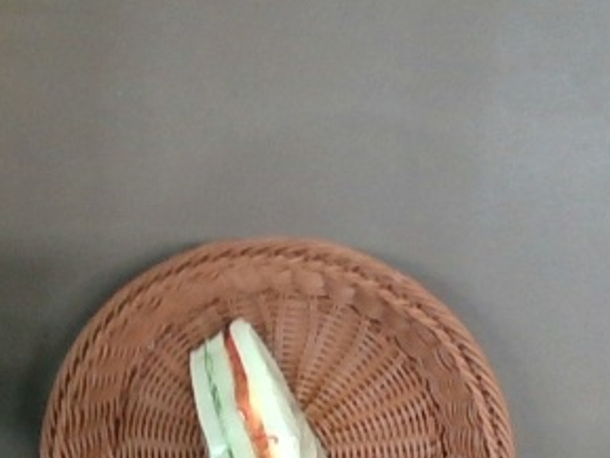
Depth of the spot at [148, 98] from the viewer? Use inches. Roughly 20.9 in from the viewpoint.
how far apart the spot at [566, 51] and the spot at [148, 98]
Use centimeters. Approximately 26.0 cm.
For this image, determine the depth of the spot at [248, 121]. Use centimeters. 53.1 cm, roughly.
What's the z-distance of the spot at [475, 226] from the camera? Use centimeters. Estimated at 53.0 cm.
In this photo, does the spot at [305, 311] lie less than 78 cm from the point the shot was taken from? yes
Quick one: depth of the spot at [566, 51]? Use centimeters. Looks like 52.1 cm.
